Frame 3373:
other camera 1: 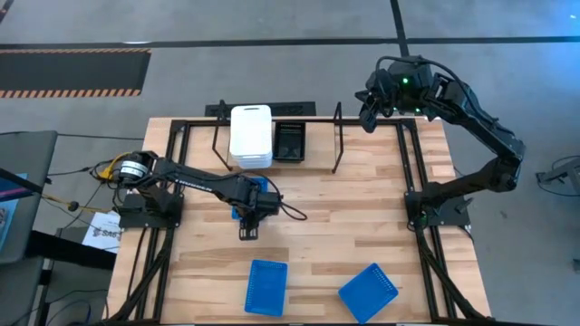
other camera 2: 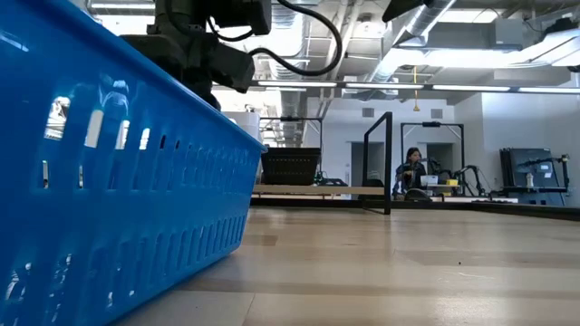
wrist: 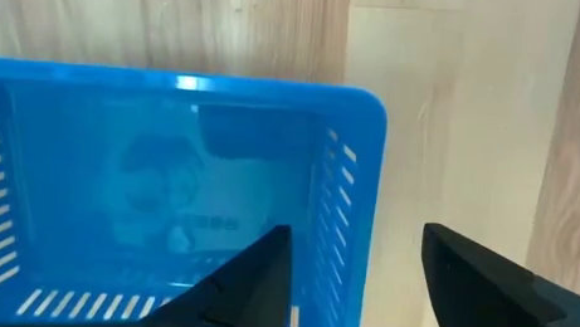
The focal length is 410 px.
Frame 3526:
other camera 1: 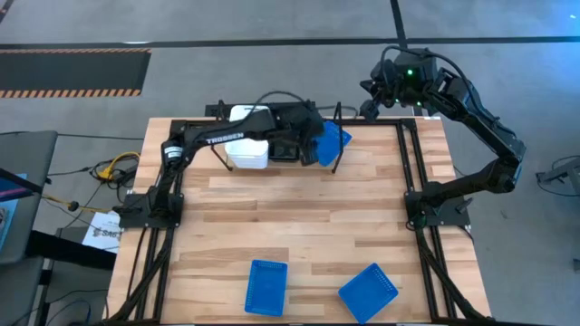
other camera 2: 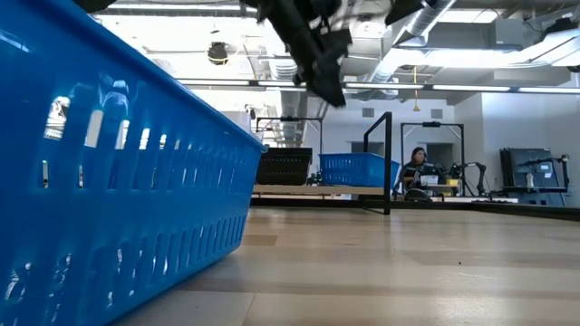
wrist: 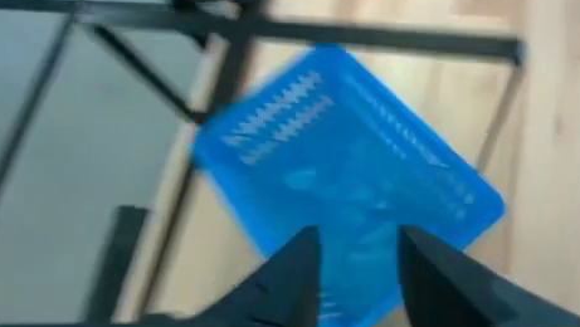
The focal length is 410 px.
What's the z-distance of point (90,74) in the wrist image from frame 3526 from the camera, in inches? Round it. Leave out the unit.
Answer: 66
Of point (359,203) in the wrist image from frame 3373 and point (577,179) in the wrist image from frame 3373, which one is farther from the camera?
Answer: point (577,179) in the wrist image from frame 3373
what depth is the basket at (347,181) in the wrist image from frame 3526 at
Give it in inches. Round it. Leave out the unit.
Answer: 11
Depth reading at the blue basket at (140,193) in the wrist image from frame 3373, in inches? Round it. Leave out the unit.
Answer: 7
